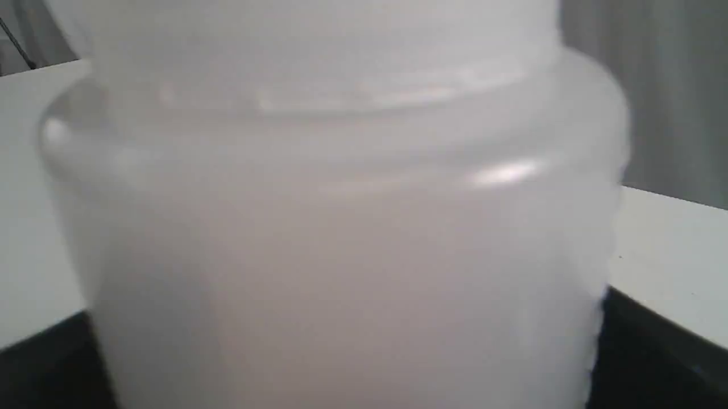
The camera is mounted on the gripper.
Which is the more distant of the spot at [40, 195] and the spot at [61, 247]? The spot at [40, 195]
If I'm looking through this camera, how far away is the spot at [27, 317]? 22.9 cm
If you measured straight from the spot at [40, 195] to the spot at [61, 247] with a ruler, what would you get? 7.5 cm
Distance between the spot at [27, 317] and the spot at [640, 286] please 29.4 cm
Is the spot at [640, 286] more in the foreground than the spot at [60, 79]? Yes
